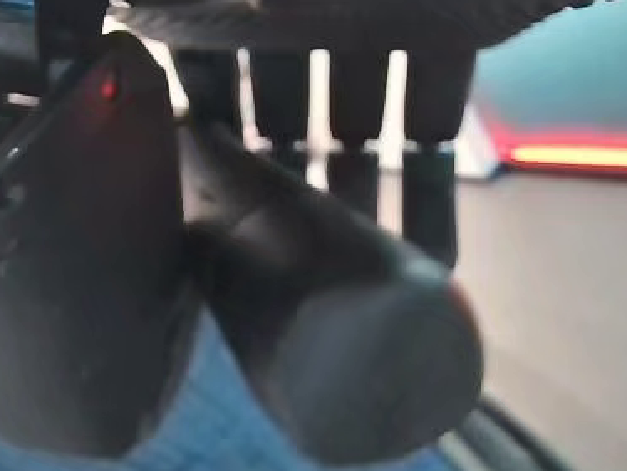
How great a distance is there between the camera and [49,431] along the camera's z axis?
74 mm

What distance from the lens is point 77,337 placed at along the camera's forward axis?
0.068 meters

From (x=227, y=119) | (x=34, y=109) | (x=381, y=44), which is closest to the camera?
(x=34, y=109)

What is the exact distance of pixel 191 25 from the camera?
3.04 inches

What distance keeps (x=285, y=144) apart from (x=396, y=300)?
6.7 centimetres

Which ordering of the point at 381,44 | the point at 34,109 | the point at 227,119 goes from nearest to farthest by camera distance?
1. the point at 34,109
2. the point at 381,44
3. the point at 227,119

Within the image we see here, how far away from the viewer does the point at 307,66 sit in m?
0.112

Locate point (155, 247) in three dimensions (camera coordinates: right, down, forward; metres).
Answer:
(-0.024, 0.002, 0.074)

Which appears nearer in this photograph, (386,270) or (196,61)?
(386,270)

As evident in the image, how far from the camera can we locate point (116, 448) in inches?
3.17

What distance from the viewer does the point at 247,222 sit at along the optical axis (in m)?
0.082

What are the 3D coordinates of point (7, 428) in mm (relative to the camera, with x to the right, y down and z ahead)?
(-45, 28, 74)

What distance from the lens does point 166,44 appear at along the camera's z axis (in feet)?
0.283

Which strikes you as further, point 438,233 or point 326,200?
point 438,233

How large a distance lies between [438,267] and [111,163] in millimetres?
46

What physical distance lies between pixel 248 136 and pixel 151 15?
4.9 centimetres

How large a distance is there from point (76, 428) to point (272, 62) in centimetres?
7.9

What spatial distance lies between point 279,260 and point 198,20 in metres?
0.039

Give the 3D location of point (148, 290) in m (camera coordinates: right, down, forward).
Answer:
(-0.025, 0.008, 0.075)

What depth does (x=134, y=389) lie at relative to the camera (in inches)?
3.07

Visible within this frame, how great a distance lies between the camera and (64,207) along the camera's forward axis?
6.0 cm

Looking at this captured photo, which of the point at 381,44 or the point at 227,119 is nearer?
the point at 381,44
